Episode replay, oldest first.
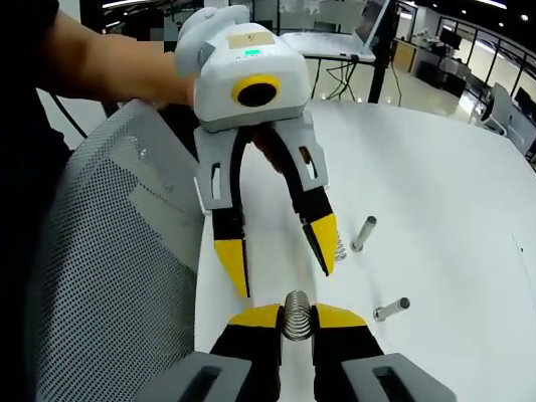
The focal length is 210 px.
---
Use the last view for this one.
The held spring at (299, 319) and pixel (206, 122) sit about 13.0 cm from each other.
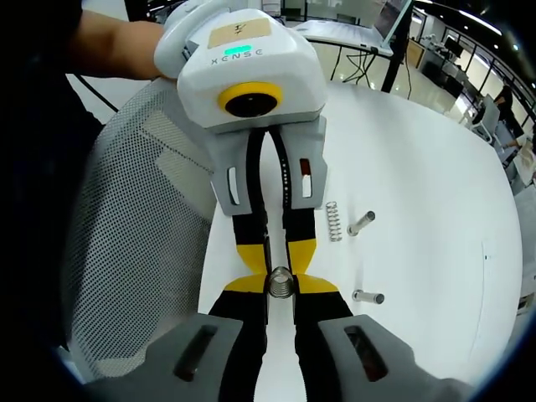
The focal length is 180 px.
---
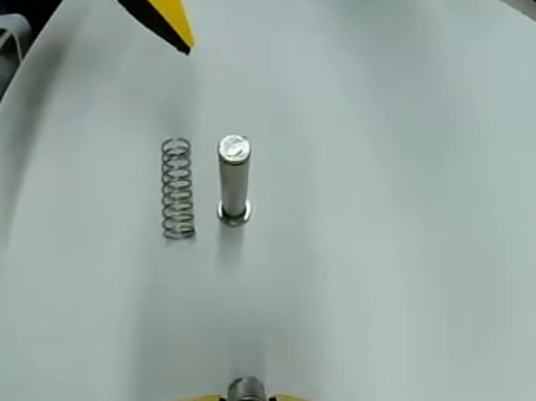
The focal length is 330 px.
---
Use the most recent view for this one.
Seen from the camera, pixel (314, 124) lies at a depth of 19.2 cm.
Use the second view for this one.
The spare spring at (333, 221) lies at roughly 22.6 cm from the camera.
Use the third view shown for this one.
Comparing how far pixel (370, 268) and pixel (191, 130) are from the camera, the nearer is pixel (370, 268).
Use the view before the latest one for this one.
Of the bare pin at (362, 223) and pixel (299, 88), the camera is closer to pixel (299, 88).
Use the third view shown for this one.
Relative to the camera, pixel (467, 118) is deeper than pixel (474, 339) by 7.0 cm.
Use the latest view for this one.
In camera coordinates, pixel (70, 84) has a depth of 19.7 cm.
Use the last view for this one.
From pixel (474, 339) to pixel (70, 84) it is 30.8 cm.
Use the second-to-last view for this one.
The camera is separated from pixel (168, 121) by 19.4 cm.
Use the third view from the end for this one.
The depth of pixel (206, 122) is 12.7 cm.
